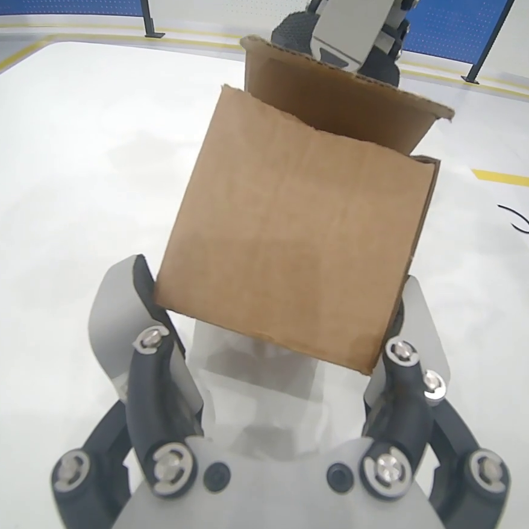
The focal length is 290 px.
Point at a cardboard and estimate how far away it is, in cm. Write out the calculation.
Location: (293, 239)
Edges: (260, 338), (351, 75)
Size in pixels = sqrt((351 - 260)^2 + (338 - 75)^2) = 278 px
Actual size ≈ 8.9 cm
Distance from the camera = focal length * actual size / size in pixels = 290 * 8.9 / 278 = 9.3 cm
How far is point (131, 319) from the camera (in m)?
0.090
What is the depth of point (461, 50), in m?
2.496
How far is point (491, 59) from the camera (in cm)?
255.1
